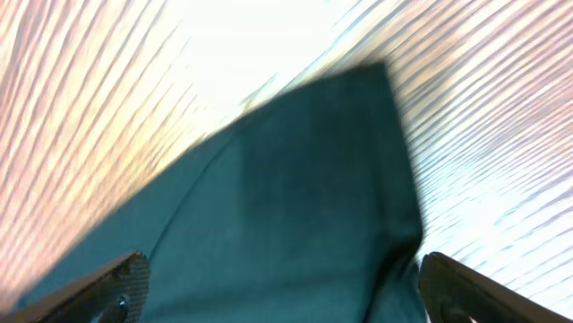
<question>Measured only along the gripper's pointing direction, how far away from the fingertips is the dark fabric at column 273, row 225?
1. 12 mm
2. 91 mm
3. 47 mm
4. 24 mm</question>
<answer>2. 91 mm</answer>
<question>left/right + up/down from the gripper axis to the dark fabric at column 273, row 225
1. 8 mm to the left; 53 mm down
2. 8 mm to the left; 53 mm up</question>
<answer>1. 8 mm to the left; 53 mm down</answer>
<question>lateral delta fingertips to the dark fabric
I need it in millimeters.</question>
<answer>8 mm to the left</answer>
